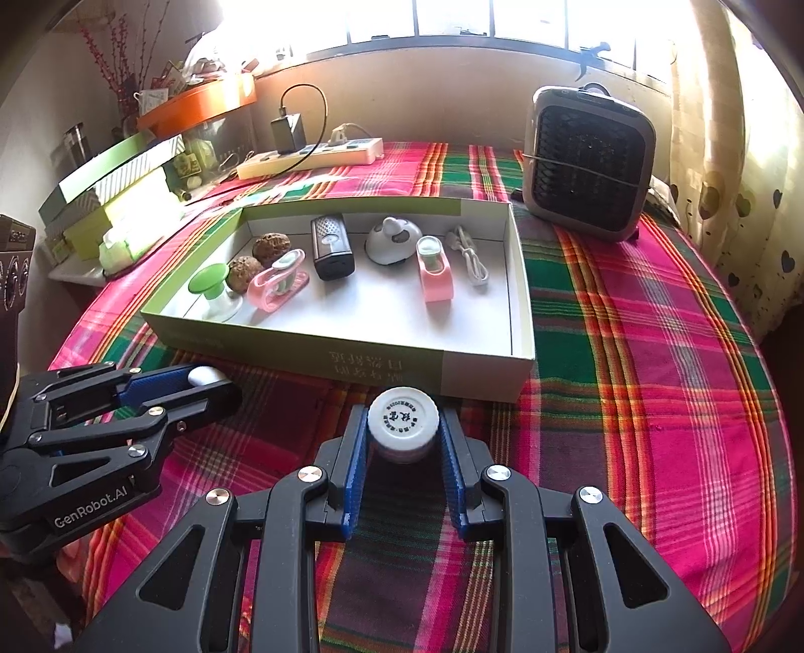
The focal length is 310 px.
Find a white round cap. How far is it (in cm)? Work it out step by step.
Pixel: (403, 418)
Endpoints: (389, 390), (421, 458)
Apparent span = √((421 − 389)² + (458 − 390)²) = 75 px
Actual span ≈ 2.9 cm
Depth = focal length × actual span ÷ apparent span = 310 × 2.9 ÷ 75 = 12.0 cm
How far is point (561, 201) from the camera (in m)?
0.226
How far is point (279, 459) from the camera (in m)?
0.132
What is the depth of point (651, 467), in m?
0.107
